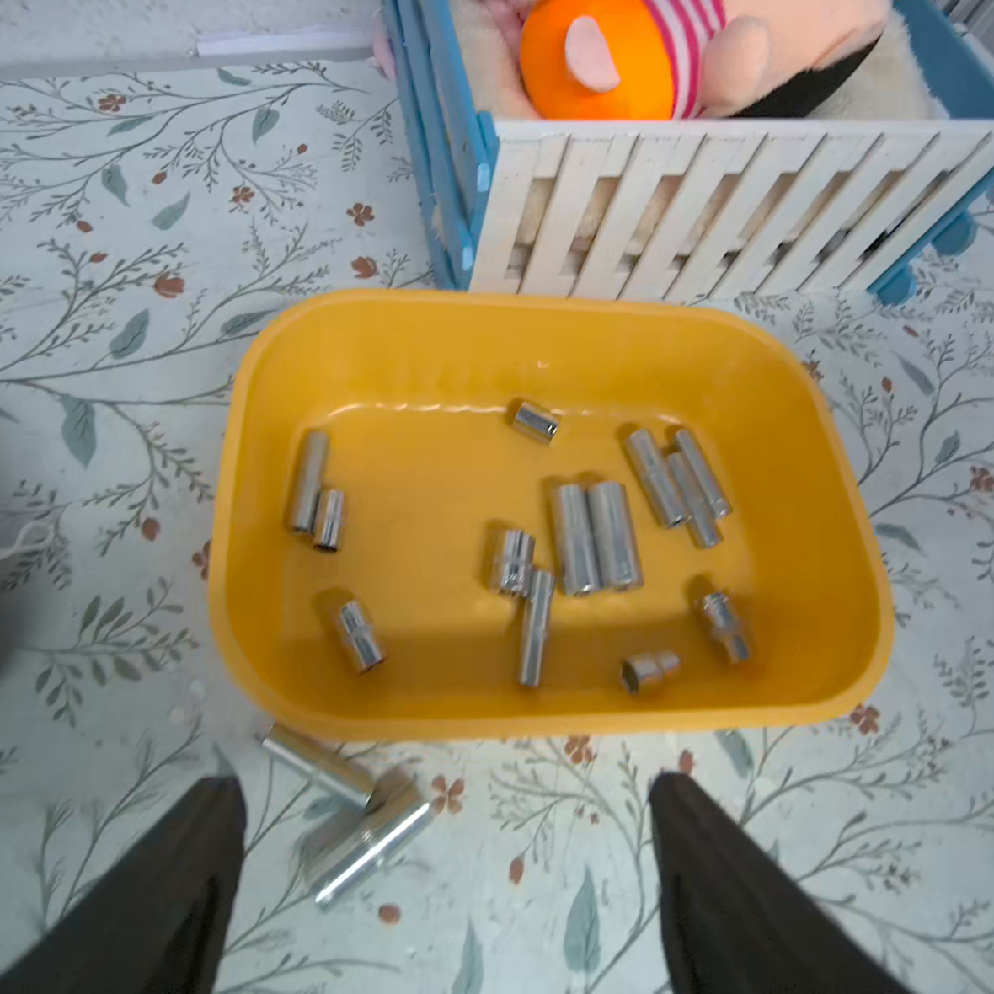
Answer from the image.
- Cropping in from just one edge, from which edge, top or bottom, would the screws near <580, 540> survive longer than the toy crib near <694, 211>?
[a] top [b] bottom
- a
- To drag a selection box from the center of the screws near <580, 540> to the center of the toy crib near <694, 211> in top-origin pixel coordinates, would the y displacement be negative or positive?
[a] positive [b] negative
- b
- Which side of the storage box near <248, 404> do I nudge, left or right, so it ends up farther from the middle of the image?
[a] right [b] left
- a
